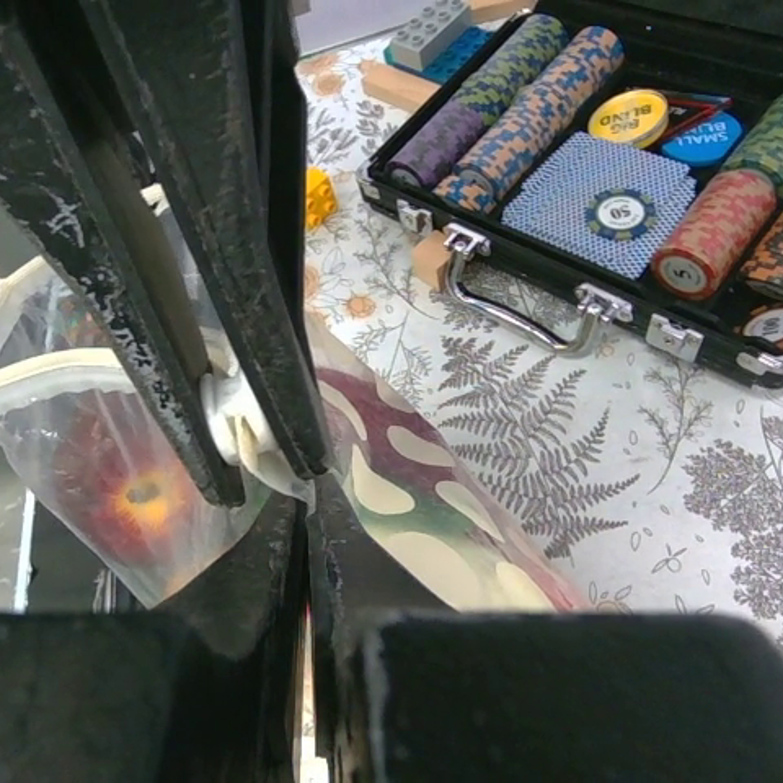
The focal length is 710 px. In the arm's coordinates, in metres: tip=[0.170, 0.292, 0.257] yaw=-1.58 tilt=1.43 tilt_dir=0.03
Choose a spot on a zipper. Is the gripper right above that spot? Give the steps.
Zipper: pixel (240, 415)
Spot straight below the gripper: (309, 486)
Offset right in the image ≈ 0.002 m
Offset up in the image ≈ -0.008 m (measured in the arm's xy plane; from this camera angle, the point appears above the landing spot)
Image right, in the arm's axes = (cos(yaw), sin(yaw)) = (cos(-1.58), sin(-1.58)) = (-0.009, -1.000)
Image up, in the arm's axes = (-sin(yaw), cos(yaw)) = (1.000, -0.009)
Move = offset right · image right + offset up · image up = 0.002 · (-0.009, -1.000) + (-0.008) · (1.000, -0.009) = (-0.008, -0.002) m
New position = tip + move = (0.170, 0.292) + (-0.008, -0.002) = (0.162, 0.290) m
Distance to move = √((-0.008)² + (-0.002)²) = 0.008 m
Lined up (within 0.02 m)? 0.008 < 0.02, so yes
